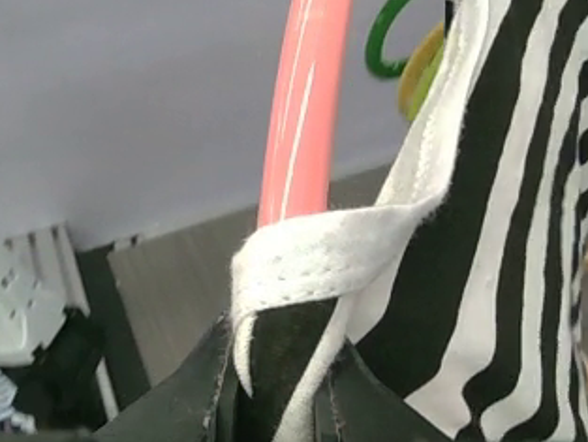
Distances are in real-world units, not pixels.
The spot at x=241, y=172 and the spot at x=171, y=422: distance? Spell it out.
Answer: Nine hundred twenty-nine millimetres
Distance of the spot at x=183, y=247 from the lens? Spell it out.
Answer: Nine hundred nineteen millimetres
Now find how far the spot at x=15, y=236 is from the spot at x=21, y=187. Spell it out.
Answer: Eighty millimetres
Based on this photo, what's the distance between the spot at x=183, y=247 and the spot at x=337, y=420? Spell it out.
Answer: Eight hundred forty-two millimetres
